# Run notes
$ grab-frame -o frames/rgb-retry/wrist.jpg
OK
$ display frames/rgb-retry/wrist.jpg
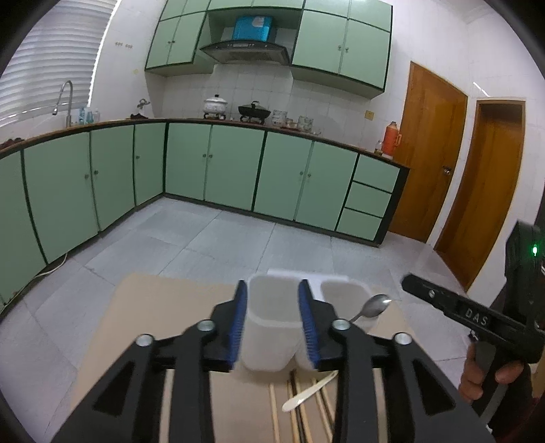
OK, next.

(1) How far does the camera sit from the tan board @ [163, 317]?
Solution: 27.4 cm
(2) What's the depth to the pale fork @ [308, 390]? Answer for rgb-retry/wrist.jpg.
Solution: 21.5 cm
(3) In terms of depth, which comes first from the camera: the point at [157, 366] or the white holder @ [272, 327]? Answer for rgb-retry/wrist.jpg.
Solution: the point at [157, 366]
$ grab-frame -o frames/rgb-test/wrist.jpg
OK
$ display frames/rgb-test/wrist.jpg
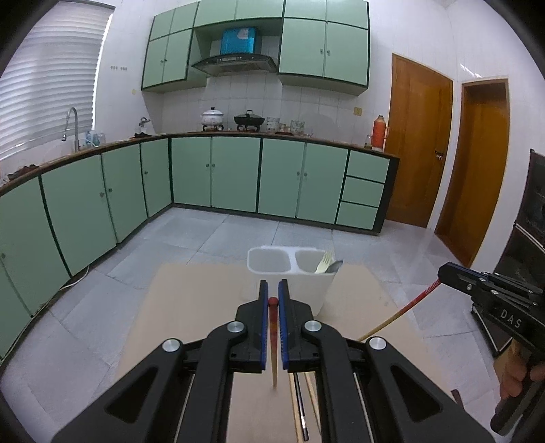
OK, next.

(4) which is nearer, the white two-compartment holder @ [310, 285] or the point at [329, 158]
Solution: the white two-compartment holder @ [310, 285]
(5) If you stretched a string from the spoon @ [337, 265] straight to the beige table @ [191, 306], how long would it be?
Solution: 29.3 cm
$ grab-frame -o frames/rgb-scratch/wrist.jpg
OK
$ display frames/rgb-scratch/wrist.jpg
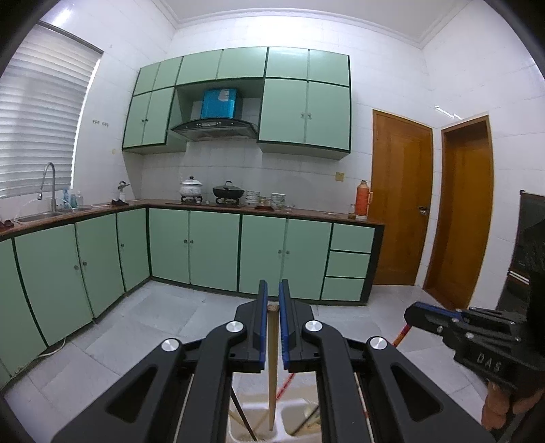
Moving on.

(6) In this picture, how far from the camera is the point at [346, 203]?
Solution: 210.7 cm
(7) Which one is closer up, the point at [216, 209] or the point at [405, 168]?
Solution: the point at [216, 209]
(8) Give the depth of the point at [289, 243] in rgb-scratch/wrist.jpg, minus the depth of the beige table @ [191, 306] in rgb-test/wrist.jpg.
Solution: 129.3 cm
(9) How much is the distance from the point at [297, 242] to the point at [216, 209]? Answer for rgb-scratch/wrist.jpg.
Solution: 71.5 cm
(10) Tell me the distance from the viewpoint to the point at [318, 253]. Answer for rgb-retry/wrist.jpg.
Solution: 151.3 cm
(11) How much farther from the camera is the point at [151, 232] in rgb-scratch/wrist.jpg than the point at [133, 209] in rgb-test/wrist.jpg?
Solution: 33.8 cm
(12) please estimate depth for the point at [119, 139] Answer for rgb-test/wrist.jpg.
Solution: 155.4 cm
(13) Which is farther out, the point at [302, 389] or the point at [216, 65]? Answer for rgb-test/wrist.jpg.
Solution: the point at [216, 65]
